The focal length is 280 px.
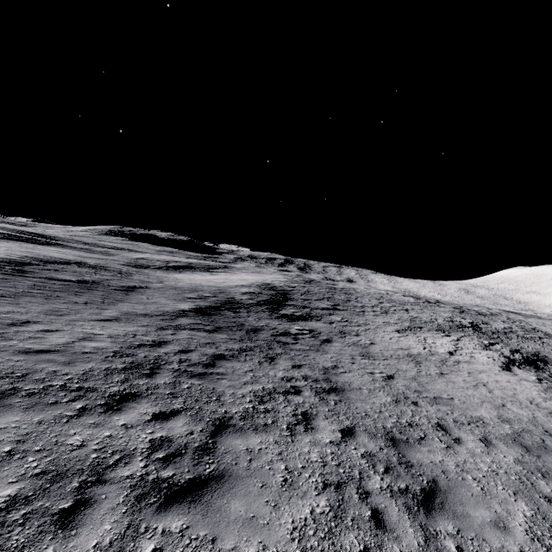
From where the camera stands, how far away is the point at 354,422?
7.07 meters

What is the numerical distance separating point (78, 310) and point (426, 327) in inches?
989

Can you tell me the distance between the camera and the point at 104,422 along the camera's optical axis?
16.2ft

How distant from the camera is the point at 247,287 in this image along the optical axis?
27.9 metres

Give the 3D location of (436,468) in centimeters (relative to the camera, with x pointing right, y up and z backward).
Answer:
(340, -407, -583)

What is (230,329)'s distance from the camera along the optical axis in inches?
551

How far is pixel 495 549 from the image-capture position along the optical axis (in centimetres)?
408

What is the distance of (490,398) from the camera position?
1088 cm

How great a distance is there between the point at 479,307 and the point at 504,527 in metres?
60.5

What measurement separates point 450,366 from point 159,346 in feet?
47.8

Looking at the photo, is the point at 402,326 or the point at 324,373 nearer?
the point at 324,373

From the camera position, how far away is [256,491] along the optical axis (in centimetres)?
417

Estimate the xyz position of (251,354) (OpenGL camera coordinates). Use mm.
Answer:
(-964, -3096, -10828)

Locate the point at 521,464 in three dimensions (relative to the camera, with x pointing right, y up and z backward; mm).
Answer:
(5855, -4497, -6586)

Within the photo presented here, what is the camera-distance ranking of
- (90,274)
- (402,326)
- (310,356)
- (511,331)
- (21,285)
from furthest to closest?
(511,331)
(402,326)
(90,274)
(21,285)
(310,356)

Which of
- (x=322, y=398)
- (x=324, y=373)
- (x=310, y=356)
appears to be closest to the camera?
(x=322, y=398)

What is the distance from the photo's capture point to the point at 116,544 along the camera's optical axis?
300 centimetres

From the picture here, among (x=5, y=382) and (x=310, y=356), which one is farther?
(x=310, y=356)

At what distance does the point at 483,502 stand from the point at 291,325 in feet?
41.1

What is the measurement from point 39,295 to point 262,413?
12.0 meters

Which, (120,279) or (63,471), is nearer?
(63,471)

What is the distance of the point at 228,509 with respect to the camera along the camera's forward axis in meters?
3.75

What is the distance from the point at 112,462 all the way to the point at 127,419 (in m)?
1.14
